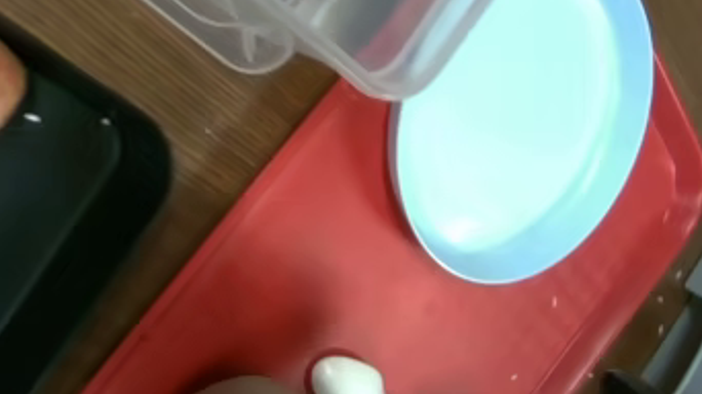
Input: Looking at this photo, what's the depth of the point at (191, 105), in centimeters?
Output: The camera is 28.1 cm from the point at (191, 105).
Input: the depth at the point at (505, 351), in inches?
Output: Estimated at 17.5 in.
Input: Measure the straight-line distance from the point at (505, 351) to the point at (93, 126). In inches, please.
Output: 11.9 in or so.
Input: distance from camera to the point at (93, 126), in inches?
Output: 10.1 in, roughly.
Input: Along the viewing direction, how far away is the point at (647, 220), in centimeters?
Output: Estimated at 48.7 cm.
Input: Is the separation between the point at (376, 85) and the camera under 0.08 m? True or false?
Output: False.
